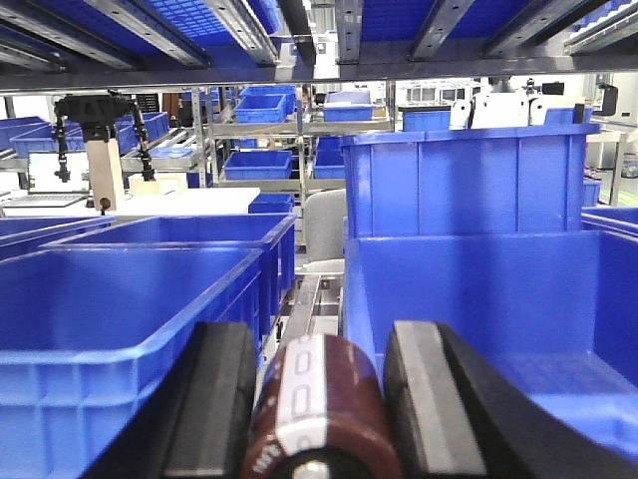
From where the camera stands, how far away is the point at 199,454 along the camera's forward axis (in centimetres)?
7.5

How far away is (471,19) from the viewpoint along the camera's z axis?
33.58 inches

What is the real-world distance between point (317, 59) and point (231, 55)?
0.599ft

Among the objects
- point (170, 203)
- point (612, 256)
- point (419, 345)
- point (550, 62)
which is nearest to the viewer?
point (419, 345)

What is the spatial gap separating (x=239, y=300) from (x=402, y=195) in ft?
0.880

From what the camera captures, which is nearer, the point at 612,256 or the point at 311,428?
the point at 311,428

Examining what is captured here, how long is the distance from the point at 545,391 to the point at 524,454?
58.8 cm

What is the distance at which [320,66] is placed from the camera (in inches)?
41.48

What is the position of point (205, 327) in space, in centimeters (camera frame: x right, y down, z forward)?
(-2.5, 2.3, 11.2)

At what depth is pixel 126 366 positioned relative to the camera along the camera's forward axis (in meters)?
0.285

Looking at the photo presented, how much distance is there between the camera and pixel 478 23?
0.877 m

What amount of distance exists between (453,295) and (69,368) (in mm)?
484

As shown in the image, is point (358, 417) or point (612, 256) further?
point (612, 256)

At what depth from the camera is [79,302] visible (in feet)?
2.320

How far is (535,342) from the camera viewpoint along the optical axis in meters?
0.642

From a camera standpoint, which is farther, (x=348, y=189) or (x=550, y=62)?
(x=550, y=62)

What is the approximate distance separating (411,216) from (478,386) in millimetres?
601

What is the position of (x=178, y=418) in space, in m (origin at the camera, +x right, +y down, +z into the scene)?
(-0.023, 0.032, 0.082)

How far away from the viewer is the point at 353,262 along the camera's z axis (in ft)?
1.709

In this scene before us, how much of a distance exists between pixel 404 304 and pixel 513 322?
0.141m

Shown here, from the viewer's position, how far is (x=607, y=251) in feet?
1.996

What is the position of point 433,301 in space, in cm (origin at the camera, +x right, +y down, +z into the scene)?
(15.2, 10.2, 65.1)

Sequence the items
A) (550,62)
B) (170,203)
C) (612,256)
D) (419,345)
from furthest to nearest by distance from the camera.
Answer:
(170,203) > (550,62) > (612,256) > (419,345)
